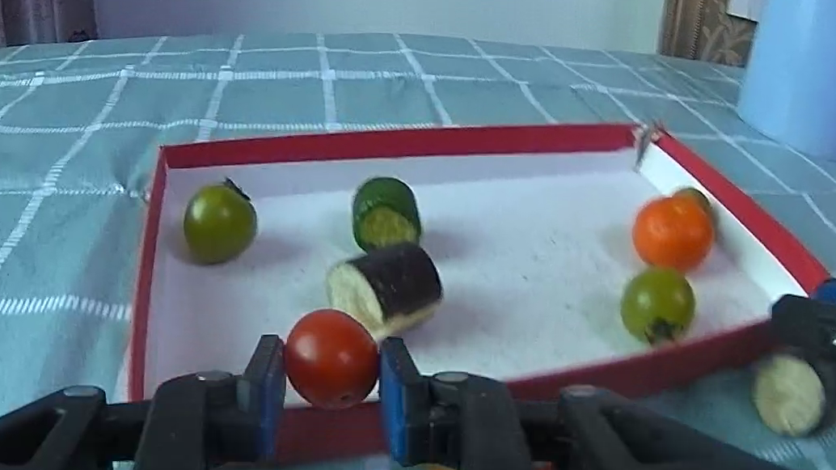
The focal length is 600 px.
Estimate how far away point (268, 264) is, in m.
0.283
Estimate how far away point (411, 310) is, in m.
0.226
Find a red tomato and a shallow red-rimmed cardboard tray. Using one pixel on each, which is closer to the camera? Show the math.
Red tomato: pixel (331, 353), depth ≈ 14.4 cm
Shallow red-rimmed cardboard tray: pixel (529, 211), depth ≈ 33.3 cm
Comparison: 14.4 < 33.3
Answer: red tomato
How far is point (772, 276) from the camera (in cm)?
26.3
